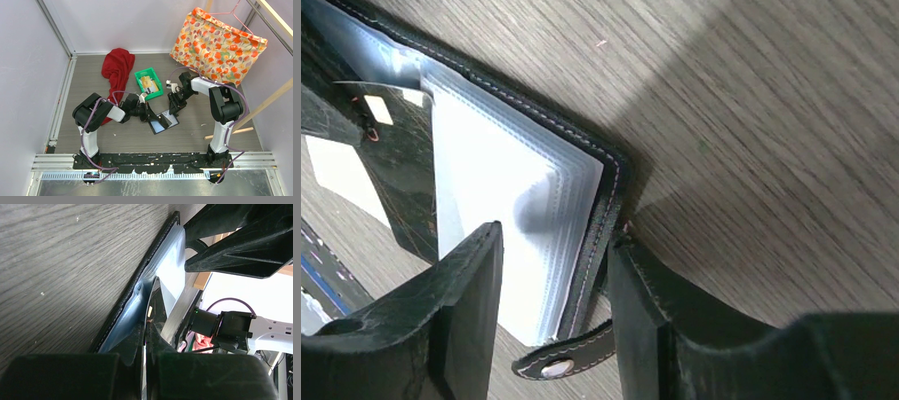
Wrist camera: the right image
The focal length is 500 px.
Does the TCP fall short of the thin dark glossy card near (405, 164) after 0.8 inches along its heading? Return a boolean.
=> True
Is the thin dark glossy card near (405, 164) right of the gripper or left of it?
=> Left.
